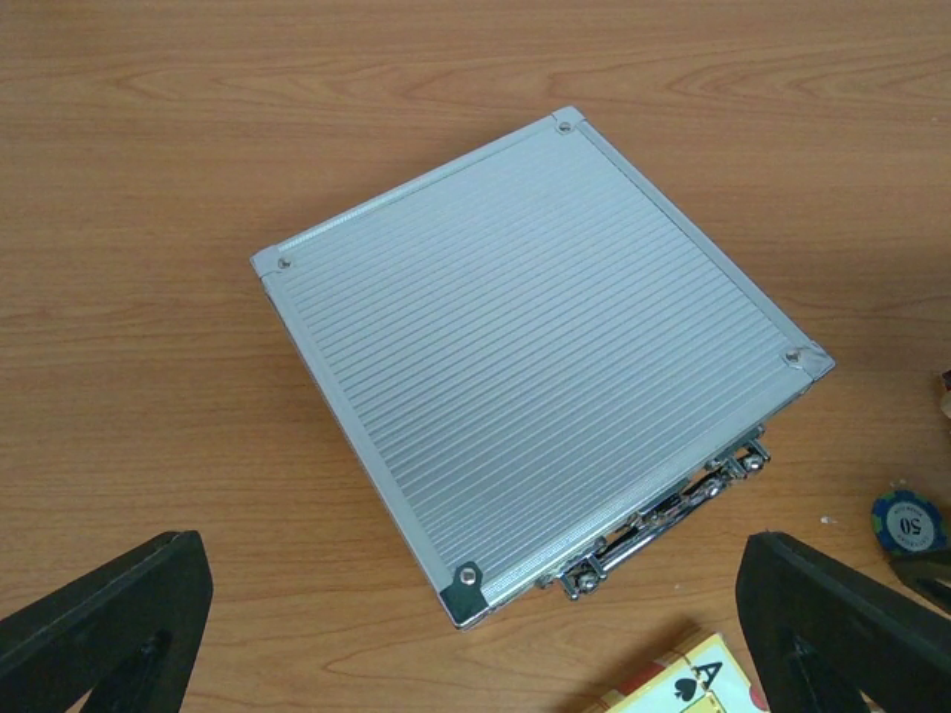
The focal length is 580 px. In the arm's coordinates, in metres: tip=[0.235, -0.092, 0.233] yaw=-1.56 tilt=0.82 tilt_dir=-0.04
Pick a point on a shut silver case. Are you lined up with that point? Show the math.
Shut silver case: pixel (534, 357)
Going straight down, the gripper lands at: (454, 585)
Offset right in the image: about 0.036 m
Offset up in the image: about 0.099 m
Image right, in the arm's axes = (cos(yaw), sin(yaw)) = (cos(-1.56), sin(-1.56)) = (0.011, -1.000)
Image up, in the arm's axes = (-sin(yaw), cos(yaw)) = (1.000, 0.011)
Move = offset right * image right + offset up * image up = 0.036 * (0.011, -1.000) + 0.099 * (1.000, 0.011) = (0.099, -0.035) m
Goal = tip + move = (0.235, -0.092) + (0.099, -0.035) = (0.334, -0.127) m
Distance to move = sqrt(0.099^2 + (-0.035)^2) = 0.105 m
Lined up (within 0.02 m)? 0.105 >= 0.02, so no
